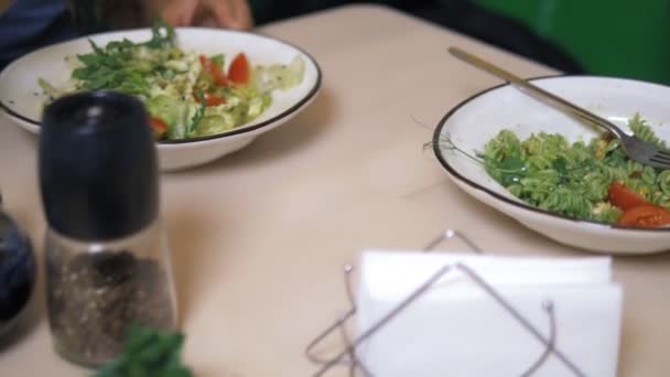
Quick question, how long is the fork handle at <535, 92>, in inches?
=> 5.4 in, roughly.
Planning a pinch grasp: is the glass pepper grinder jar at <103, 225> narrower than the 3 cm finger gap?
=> no
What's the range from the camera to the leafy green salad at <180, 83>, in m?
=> Roughly 0.847 m.
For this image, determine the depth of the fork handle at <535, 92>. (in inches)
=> Depth: 32.6 in.
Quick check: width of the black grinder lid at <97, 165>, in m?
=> Something like 0.056 m.
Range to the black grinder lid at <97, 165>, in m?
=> 0.568 m.
